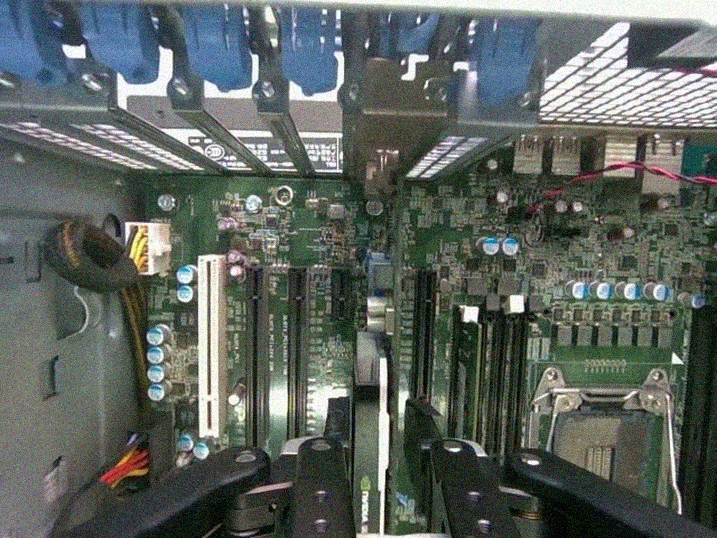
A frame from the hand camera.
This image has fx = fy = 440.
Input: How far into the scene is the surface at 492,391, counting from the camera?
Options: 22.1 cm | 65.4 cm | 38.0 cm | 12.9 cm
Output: 22.1 cm
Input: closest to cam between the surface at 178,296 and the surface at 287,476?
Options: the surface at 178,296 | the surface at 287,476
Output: the surface at 287,476
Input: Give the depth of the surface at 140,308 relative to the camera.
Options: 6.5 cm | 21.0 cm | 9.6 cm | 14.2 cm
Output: 21.0 cm
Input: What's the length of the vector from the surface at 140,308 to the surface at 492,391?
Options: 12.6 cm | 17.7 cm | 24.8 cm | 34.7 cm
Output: 17.7 cm
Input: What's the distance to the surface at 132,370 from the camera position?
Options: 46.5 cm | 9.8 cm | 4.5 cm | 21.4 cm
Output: 21.4 cm
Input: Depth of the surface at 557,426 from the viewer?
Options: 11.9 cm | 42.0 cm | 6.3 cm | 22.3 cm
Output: 22.3 cm
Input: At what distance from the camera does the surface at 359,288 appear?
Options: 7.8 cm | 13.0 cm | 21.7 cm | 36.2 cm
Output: 21.7 cm
